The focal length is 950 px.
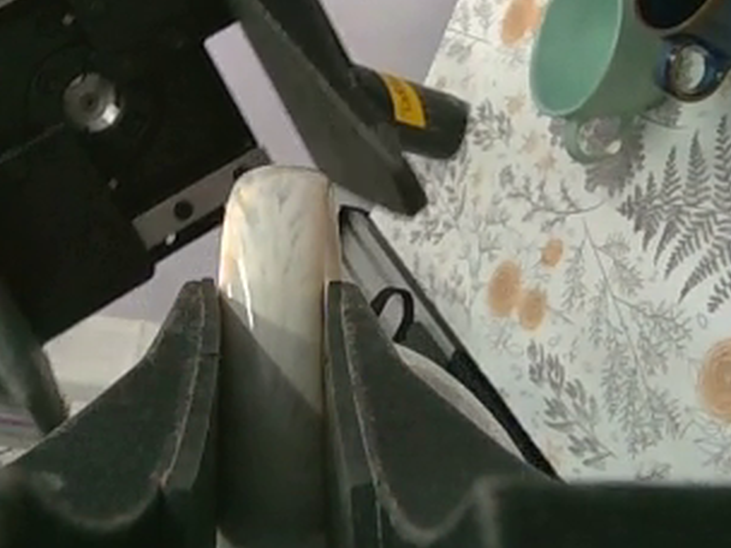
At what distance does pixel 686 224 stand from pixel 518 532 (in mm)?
515

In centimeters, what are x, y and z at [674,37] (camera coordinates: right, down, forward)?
(14.3, -11.0, 44.1)

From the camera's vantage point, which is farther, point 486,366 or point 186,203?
point 486,366

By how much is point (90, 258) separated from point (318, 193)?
0.407 ft

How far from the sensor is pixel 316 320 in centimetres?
13.3

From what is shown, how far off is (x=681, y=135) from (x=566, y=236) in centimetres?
10.7

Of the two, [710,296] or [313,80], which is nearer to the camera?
[313,80]

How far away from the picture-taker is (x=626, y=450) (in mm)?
530

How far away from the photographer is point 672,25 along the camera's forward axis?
18.11 inches

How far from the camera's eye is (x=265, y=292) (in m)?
0.134

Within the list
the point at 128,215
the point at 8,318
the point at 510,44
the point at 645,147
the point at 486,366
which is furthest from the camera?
the point at 510,44

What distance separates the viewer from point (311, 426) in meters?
0.125

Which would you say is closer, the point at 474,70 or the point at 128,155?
the point at 128,155

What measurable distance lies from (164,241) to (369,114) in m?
0.087

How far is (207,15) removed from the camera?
0.251 metres

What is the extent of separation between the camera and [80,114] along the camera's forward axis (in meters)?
0.260

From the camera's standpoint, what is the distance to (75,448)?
8.1 cm

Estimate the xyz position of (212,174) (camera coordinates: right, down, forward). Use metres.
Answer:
(-0.044, -0.029, 0.269)

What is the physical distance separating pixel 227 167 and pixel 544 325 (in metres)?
0.387

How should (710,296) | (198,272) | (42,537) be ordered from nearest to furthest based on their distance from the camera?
1. (42,537)
2. (710,296)
3. (198,272)

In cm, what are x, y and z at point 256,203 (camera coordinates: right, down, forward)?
(-1.7, -1.1, 14.5)

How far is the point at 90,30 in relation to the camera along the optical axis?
9.55 inches

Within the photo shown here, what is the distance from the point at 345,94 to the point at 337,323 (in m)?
0.102
